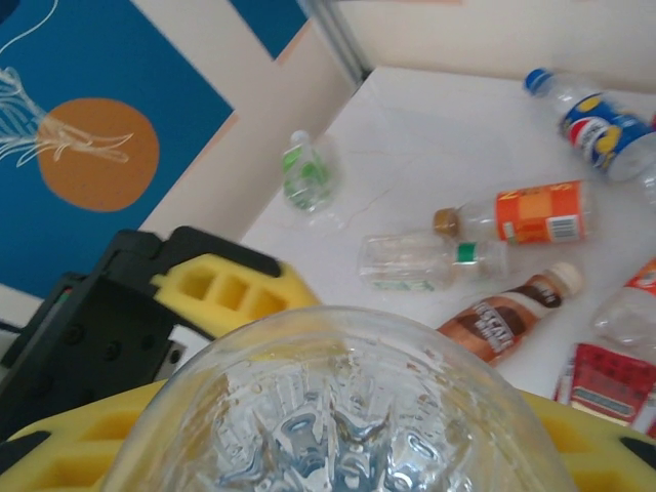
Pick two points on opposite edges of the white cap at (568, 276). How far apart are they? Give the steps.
Actual span: about 3.1 cm
Edge pixels: (557, 263), (580, 289)
Span in pixels = sqrt((580 - 557)^2 + (289 - 263)^2) = 35 px
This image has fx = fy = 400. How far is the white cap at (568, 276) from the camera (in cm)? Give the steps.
Distance from the camera = focal length * actual span / span in pixels = 400 * 3.1 / 35 = 35.4 cm
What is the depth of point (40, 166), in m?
0.525
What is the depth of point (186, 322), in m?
0.139
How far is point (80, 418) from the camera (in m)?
0.068
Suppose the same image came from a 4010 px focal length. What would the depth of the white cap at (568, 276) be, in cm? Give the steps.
Distance from the camera = focal length * actual span / span in pixels = 4010 * 3.1 / 35 = 355.2 cm
